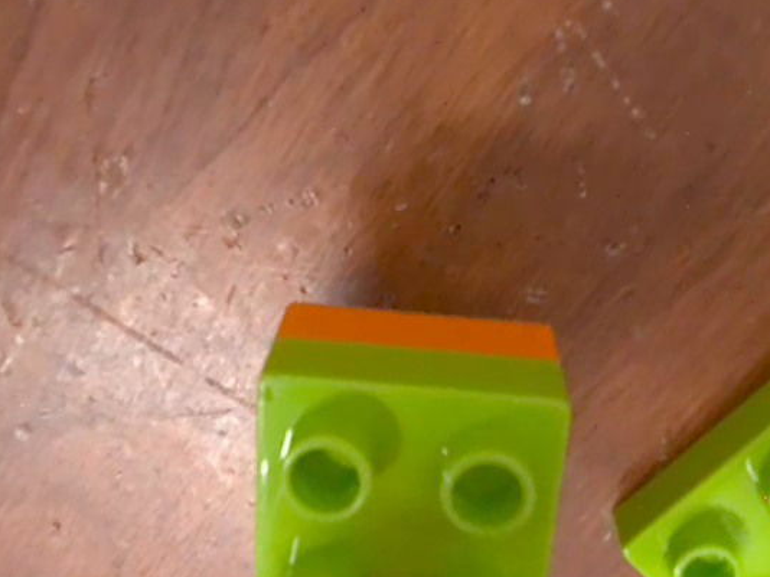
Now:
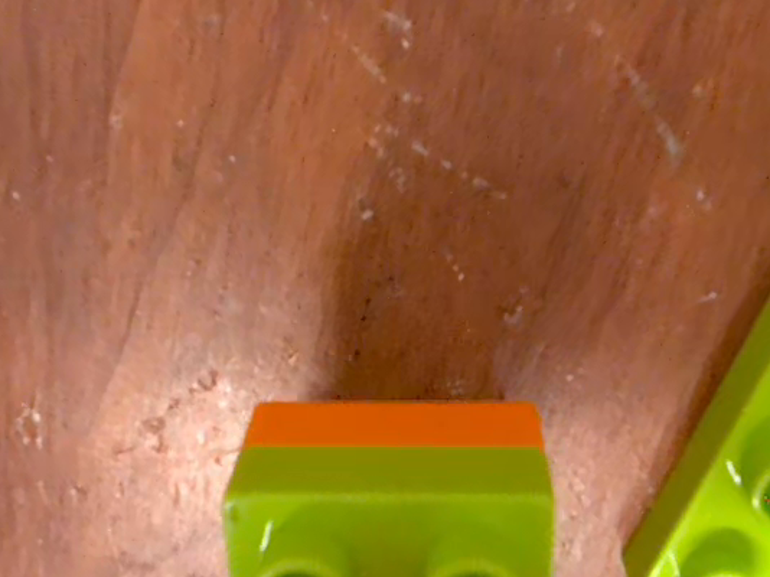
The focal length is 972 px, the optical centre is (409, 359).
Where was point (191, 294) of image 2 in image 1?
[326, 108]
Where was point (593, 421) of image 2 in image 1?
[640, 376]
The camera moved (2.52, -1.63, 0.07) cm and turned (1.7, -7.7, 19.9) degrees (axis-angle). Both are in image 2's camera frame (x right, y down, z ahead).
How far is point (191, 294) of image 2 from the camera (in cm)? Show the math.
Same point in image 1: (326, 108)
Lens distortion: small, but non-square pixels can throw off triangulation
Depth ≈ 12.4 cm
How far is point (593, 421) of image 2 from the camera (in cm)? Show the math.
Same point in image 1: (640, 376)
Lens distortion: small
With the camera's turn undone = (640, 376) rotated by (-1.7, 7.7, -19.9) degrees = (777, 300)
Disparity in x = 777 - 593 = 184 px
Pixels from centre = 777 - 409 = 368 px
Depth = (focal length · move right - pixels from centre · move ahead) / disparity = (972 · 2.52 - 368 · 0.07) / 184 = (2449.44 - 25.76) / 184 = 2423.68 / 184 = 13.2 cm
